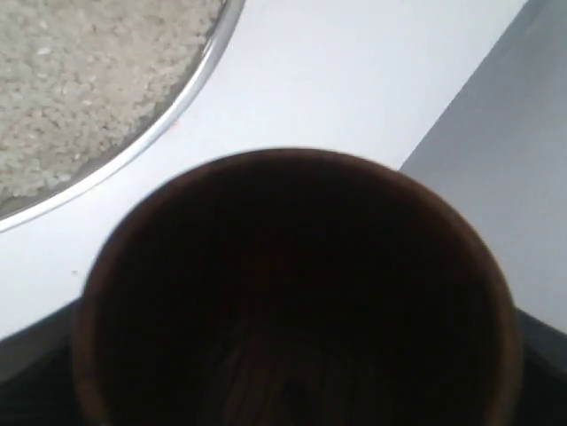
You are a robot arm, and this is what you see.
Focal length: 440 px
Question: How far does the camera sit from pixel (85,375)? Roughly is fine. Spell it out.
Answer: Sixty-eight millimetres.

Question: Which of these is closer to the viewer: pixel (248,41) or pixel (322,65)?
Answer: Pixel (248,41).

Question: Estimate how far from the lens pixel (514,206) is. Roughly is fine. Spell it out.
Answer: Four hundred ninety-eight millimetres.

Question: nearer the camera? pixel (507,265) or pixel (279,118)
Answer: Pixel (279,118).

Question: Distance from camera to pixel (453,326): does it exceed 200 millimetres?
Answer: No.

